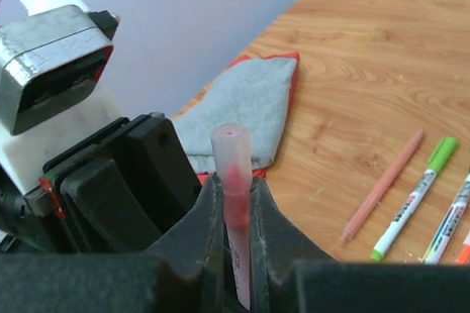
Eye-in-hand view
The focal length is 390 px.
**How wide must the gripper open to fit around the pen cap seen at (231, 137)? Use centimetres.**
1.2 cm.

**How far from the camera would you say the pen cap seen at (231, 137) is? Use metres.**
0.132 m.

